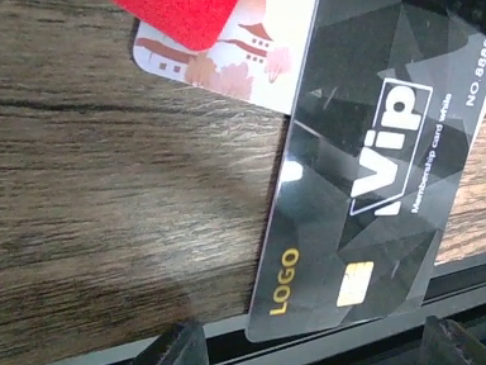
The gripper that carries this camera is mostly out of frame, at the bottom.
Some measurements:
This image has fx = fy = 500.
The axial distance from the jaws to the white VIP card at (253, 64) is 12 mm.
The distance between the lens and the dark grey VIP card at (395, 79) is 102 mm.
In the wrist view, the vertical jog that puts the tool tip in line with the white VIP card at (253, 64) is 52 mm up.
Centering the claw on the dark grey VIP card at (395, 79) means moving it 17 mm to the right and 45 mm up.
